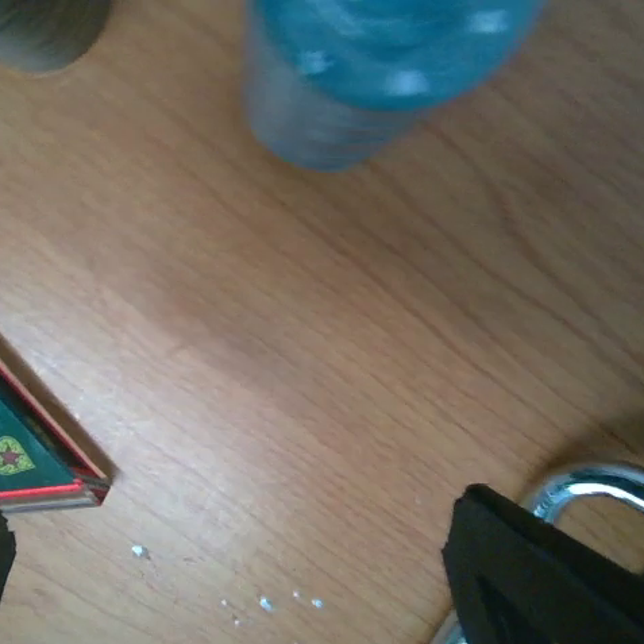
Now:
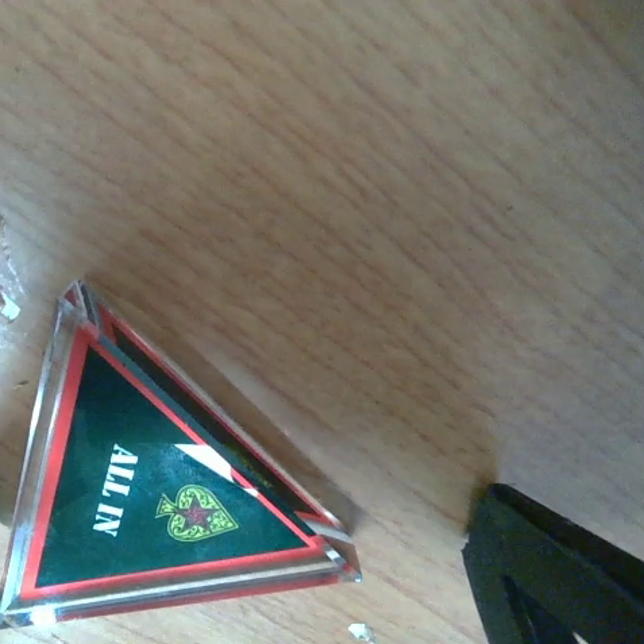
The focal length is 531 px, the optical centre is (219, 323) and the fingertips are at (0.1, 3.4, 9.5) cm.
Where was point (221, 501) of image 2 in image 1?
[24, 449]
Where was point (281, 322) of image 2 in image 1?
[57, 334]
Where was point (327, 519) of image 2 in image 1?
[92, 469]
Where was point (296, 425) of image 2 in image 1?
[71, 403]
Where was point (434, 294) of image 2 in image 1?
[140, 318]
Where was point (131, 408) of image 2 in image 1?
out of view
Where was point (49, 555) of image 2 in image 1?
out of view
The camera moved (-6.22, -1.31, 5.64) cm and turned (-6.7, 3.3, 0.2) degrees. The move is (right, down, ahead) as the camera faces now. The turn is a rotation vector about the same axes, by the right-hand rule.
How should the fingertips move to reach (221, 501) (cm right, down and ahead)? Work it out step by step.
Same point in image 1: (24, 449)
Lens distortion: small
With the camera's turn undone = (24, 449) rotated by (6.7, -3.3, -0.2) degrees = (-7, 388)
Disparity in x = -7 - 221 = -228 px
Pixels from centre = -7 - 219 = -226 px
Depth = (focal length × move right - pixels from centre × move ahead) / disparity = (531 × (-6.22) - (-226) × 5.64) / (-228) = (-3302.82 - (-1274.64)) / (-228) = -2028.18 / (-228) = 8.9 cm
Right of the camera = (x - centre x) × depth / focal length = (221 - 219) × 8.9 / 531 = 0.0 cm
Down from the camera = (y - centre y) × depth / focal length = (501 - 323) × 8.9 / 531 = 3.0 cm
Offset = (right, down, depth) - fingertips = (0.0, 3.0, 8.9) - (0.1, 3.4, 9.5) = (-0.1, -0.4, -0.6) cm
Between the fingers? yes
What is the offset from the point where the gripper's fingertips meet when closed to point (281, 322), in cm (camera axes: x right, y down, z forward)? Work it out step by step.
Same point in image 1: (57, 334)
Lens distortion: small
With the camera's turn undone = (57, 334) rotated by (6.7, -3.3, -0.2) degrees = (22, 272)
Disparity in x = 22 - 281 = -259 px
Pixels from centre = 22 - 219 = -197 px
Depth = (focal length × move right - pixels from centre × move ahead) / disparity = (531 × (-6.22) - (-197) × 5.64) / (-259) = (-3302.82 - (-1111.08)) / (-259) = -2191.74 / (-259) = 8.5 cm
Right of the camera = (x - centre x) × depth / focal length = (281 - 219) × 8.5 / 531 = 1.0 cm
Down from the camera = (y - centre y) × depth / focal length = (322 - 323) × 8.5 / 531 = 0.0 cm
Offset = (right, down, depth) - fingertips = (1.0, 0.0, 8.5) - (0.1, 3.4, 9.5) = (0.9, -3.4, -1.0) cm
Between the fingers? no
